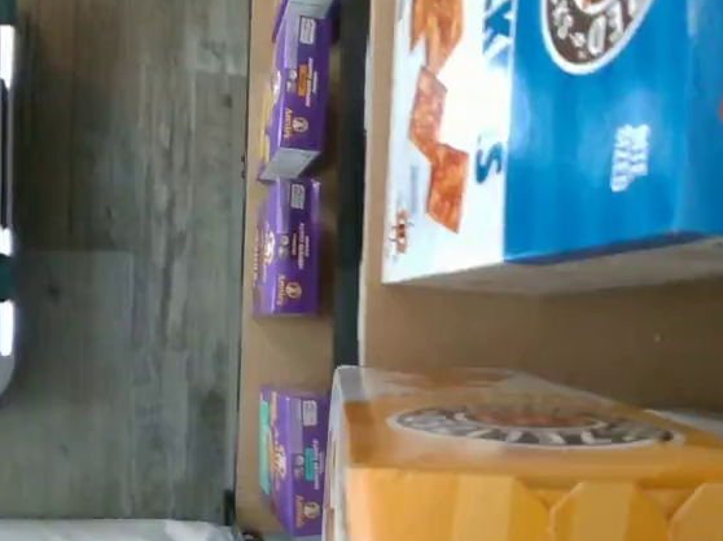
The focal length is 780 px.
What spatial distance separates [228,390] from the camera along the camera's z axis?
106.1cm

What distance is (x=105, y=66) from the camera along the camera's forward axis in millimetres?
1055

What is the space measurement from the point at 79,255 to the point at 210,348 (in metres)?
0.209

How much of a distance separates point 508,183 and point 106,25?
0.969 metres

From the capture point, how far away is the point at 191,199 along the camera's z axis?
106.8 centimetres

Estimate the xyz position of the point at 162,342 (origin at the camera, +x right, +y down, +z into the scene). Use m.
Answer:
(-0.267, 0.097, 1.045)

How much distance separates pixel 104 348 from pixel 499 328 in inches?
30.68

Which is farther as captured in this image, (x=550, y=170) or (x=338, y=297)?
(x=338, y=297)

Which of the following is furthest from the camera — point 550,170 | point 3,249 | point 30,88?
point 30,88

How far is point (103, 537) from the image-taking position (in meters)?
0.952

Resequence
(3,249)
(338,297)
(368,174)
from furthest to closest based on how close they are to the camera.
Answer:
(3,249) → (338,297) → (368,174)

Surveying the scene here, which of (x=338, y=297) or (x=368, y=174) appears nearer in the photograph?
(x=368, y=174)

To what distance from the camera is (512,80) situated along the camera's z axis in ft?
0.739

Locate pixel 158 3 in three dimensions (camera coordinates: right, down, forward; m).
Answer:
(-0.275, -0.362, 1.079)

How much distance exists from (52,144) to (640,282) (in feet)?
3.031

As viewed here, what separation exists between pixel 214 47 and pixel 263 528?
2.134ft

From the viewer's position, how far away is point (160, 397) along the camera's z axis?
103.9 centimetres

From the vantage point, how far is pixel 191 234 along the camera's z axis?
1.065 metres

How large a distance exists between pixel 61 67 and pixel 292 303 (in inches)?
19.69

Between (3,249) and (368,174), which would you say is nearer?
(368,174)

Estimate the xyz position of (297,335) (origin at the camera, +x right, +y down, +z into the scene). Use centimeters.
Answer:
(-8.4, 8.6, 101.7)

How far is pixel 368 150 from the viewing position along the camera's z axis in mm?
358

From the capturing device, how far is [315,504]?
0.796 meters
